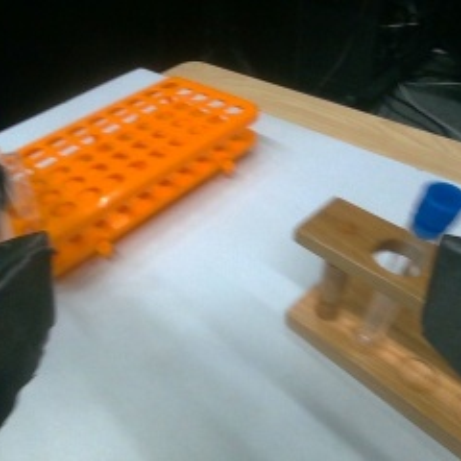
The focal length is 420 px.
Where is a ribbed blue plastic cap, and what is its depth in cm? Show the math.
Position in the image: (442, 202)
Opposite edges: (425, 239), (452, 184)
Size in pixels = sqrt((452 - 425)^2 + (239 - 184)^2) = 61 px
Physical size ≈ 2.3 cm
Distance = focal length * physical size / size in pixels = 420 * 2.3 / 61 = 15.8 cm
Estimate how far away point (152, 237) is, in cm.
33.5
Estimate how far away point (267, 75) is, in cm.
155.4
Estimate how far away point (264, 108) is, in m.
0.51
